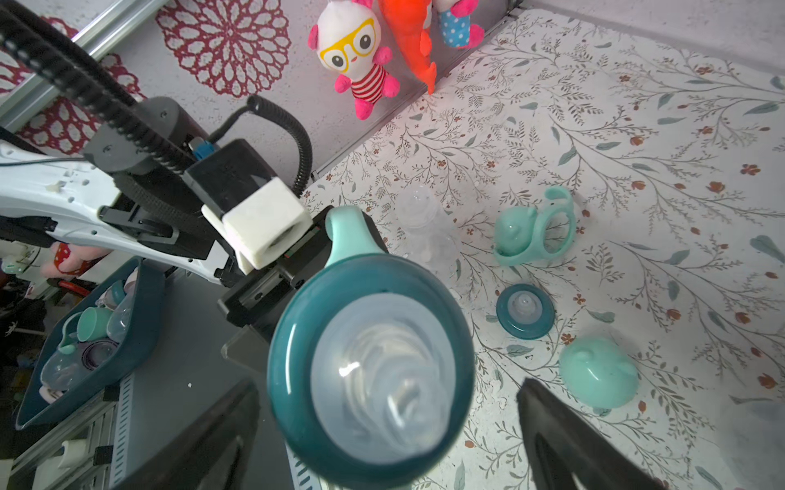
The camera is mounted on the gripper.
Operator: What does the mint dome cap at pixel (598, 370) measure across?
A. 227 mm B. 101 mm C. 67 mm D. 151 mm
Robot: C. 67 mm
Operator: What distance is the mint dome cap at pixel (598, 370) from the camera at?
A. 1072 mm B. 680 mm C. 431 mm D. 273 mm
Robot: D. 273 mm
